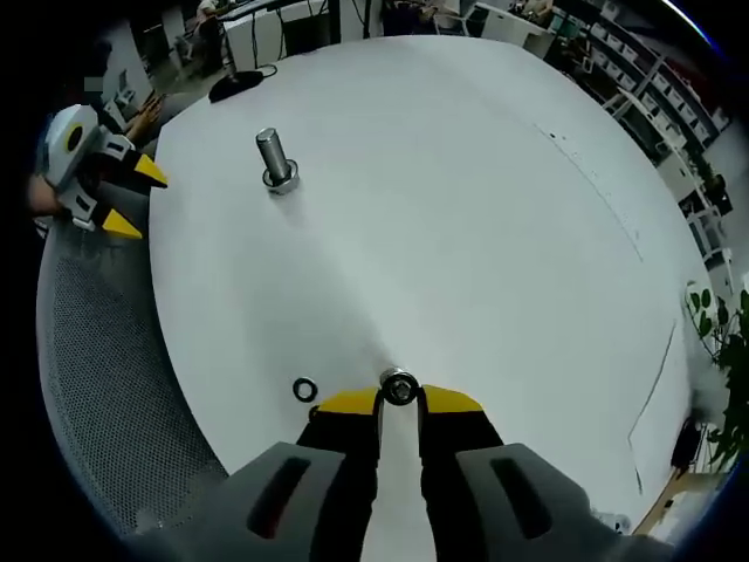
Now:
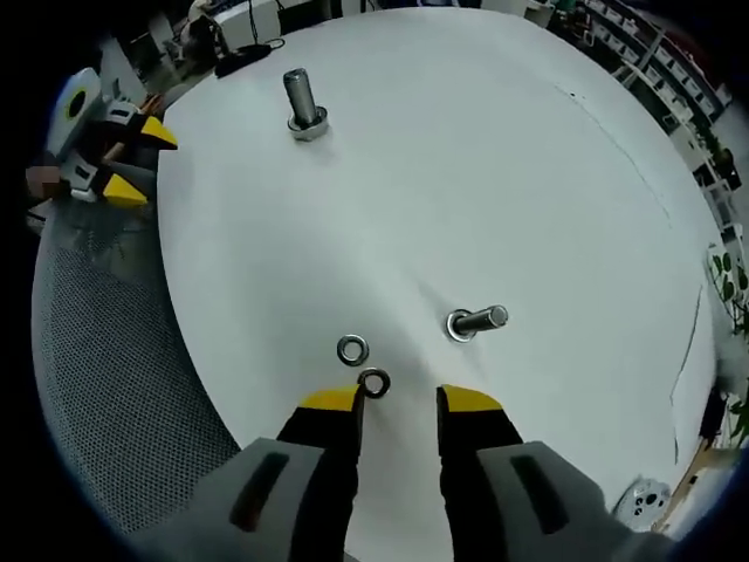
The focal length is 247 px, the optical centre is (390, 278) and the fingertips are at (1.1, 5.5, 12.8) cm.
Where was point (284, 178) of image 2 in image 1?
[258, 231]
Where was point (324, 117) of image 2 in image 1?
[295, 172]
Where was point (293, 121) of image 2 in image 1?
[267, 175]
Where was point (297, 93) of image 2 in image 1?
[269, 152]
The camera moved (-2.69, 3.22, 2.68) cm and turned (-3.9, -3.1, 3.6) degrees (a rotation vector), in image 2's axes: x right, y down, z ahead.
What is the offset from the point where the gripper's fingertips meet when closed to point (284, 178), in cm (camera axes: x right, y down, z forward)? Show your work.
In image 1: (258, 231)
Lens distortion: too large to triangulate
Depth by eye ~ 17.8 cm
Right of the camera ~ -8.7 cm
Down from the camera ~ -8.3 cm
Offset = (right, down, depth) - fingertips = (-8.7, -8.3, 17.8) - (1.1, 5.5, 12.8) = (-9.8, -13.8, 5.0) cm
Between the fingers? no
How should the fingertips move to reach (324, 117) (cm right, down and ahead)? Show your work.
In image 1: (295, 172)
Lens distortion: too large to triangulate
Depth by eye ~ 17.5 cm
Right of the camera ~ -5.7 cm
Down from the camera ~ -14.0 cm
Offset = (right, down, depth) - fingertips = (-5.7, -14.0, 17.5) - (1.1, 5.5, 12.8) = (-6.8, -19.5, 4.7) cm
Between the fingers? no
